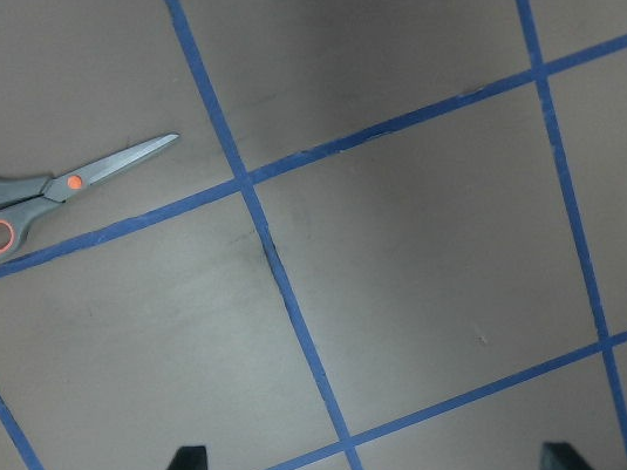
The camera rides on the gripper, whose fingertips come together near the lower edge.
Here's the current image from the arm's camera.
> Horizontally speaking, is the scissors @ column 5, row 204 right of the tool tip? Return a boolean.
False
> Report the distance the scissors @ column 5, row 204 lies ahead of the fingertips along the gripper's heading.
In the gripper's forward direction, the gap from the tips to the scissors @ column 5, row 204 measures 9.4 inches.
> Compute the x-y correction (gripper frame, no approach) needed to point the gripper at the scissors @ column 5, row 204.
The in-plane displacement from the gripper axis to the scissors @ column 5, row 204 amounts to 9.7 inches to the left and 2.9 inches up.
